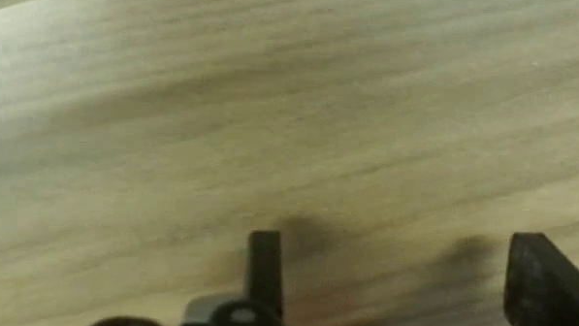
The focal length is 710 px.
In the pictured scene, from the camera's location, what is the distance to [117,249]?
181 millimetres

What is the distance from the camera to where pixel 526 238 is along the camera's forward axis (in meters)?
0.161

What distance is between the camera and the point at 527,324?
0.519 feet

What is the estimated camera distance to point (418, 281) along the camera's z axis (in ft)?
0.620

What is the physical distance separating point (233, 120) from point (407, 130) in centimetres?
4.4

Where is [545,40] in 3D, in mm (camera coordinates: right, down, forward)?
(63, -30, 178)

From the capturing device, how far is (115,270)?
182mm

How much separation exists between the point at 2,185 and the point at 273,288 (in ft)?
0.268

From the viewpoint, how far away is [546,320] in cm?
14.7

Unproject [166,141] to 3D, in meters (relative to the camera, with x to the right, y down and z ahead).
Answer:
(-0.031, -0.005, 0.176)

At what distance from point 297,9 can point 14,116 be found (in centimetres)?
7.4

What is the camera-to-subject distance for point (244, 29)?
0.563 ft

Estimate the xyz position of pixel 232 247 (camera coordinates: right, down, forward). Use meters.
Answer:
(-0.015, 0.022, 0.183)

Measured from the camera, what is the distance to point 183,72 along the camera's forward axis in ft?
0.567

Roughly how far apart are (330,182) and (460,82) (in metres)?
0.041

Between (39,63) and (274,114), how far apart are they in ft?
0.191

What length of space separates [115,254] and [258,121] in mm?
50

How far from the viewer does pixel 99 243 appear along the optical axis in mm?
180
